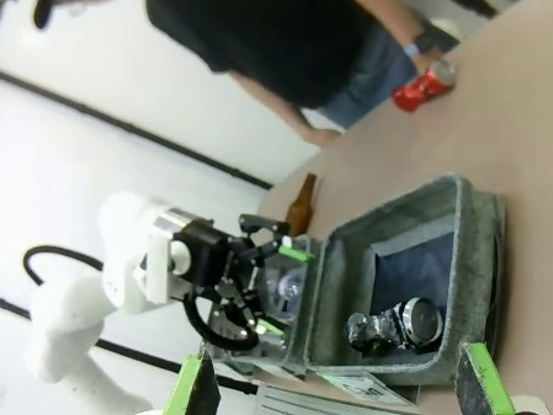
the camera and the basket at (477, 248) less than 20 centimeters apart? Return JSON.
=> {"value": false}
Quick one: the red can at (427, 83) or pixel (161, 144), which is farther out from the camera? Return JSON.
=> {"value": "pixel (161, 144)"}
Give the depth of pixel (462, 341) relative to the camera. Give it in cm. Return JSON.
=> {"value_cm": 38.6}
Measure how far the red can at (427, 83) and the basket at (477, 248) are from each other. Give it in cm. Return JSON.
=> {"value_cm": 35.0}
